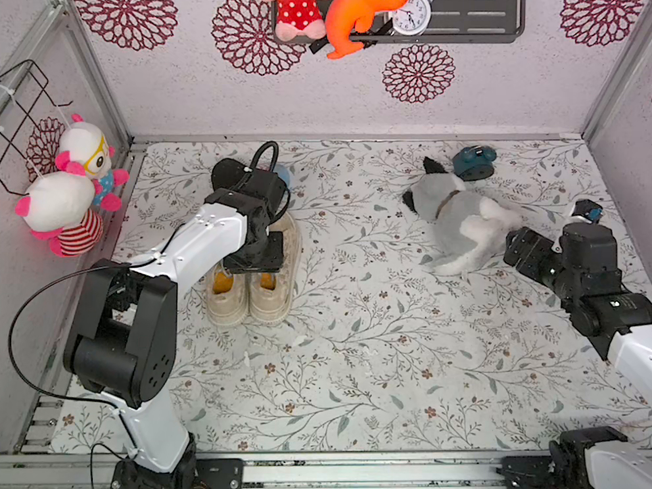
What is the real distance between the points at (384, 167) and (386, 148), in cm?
6.2
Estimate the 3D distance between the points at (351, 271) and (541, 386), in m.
0.40
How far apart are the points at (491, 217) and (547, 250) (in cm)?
21.6
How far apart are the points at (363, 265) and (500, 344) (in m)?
0.30
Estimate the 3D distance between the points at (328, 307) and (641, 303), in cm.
53.6
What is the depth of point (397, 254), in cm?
102.8
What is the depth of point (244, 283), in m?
0.93
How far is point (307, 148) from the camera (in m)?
1.22
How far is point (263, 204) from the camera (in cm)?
70.3
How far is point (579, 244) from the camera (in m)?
0.64
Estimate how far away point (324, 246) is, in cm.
104.1
